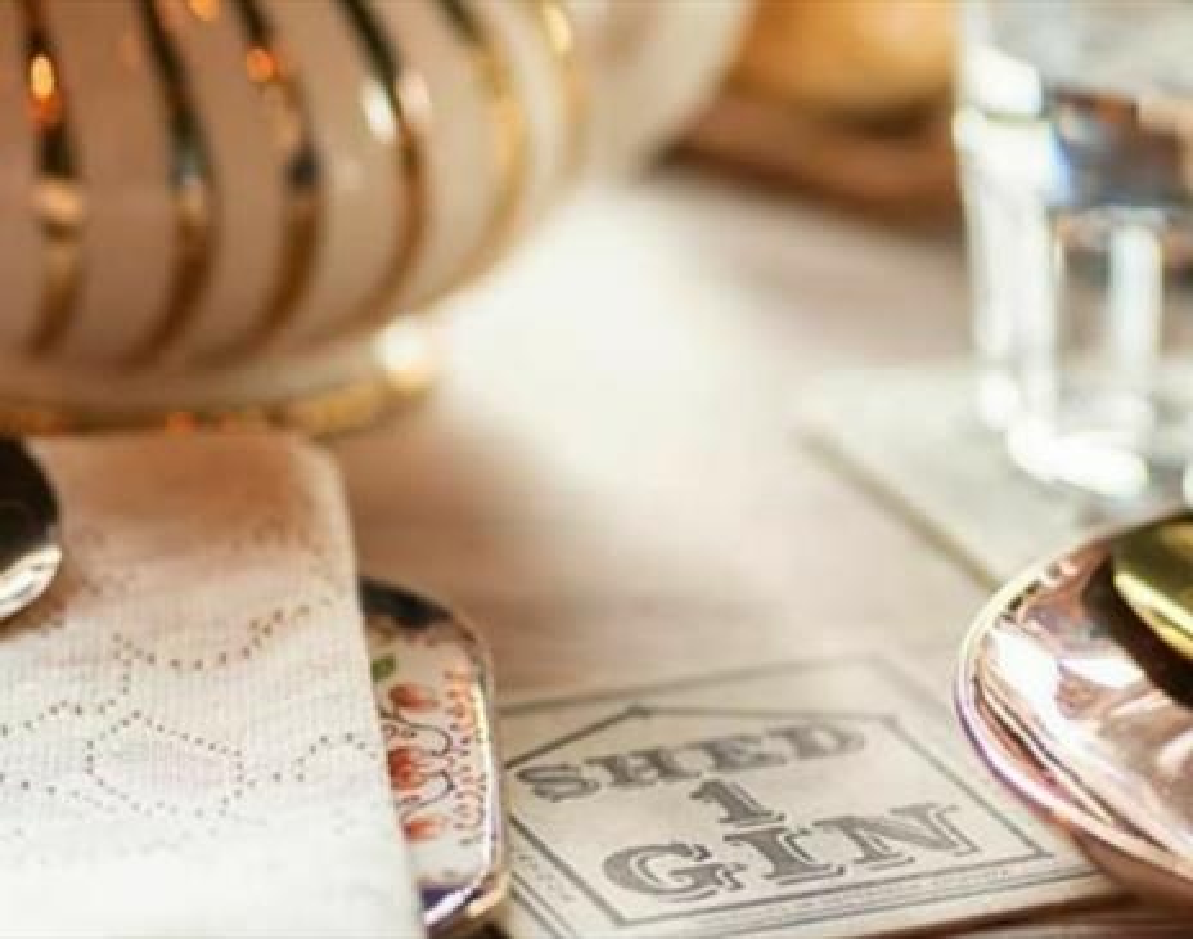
depth of the gold rimmed plate @ <438, 752>: 73 cm
